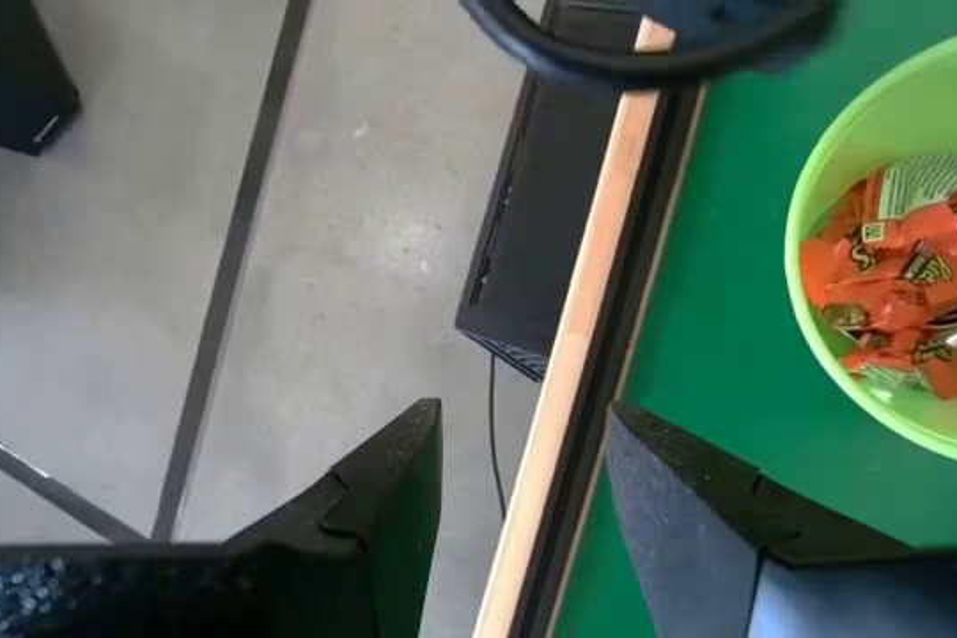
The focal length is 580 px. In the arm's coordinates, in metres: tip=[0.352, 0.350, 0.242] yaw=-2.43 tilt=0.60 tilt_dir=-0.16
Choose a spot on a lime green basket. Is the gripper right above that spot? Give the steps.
Lime green basket: pixel (952, 103)
Spot straight below the gripper: (662, 394)
Error right in the image ≈ 0.118 m
Error up in the image ≈ 0.112 m
Image right, in the arm's axes = (cos(yaw), sin(yaw)) = (cos(-2.43), sin(-2.43)) = (-0.757, -0.653)
Image up, in the arm's axes = (-sin(yaw), cos(yaw)) = (0.653, -0.757)
Move = error right · image right + error up · image up = 0.118 · (-0.757, -0.653) + 0.112 · (0.653, -0.757) = (-0.016, -0.162) m
Goal = tip + move = (0.352, 0.350) + (-0.016, -0.162) = (0.336, 0.188) m
Distance to move = √((-0.016)² + (-0.162)²) = 0.163 m
Lined up (within 0.02 m)? 0.163 ≥ 0.02, so no
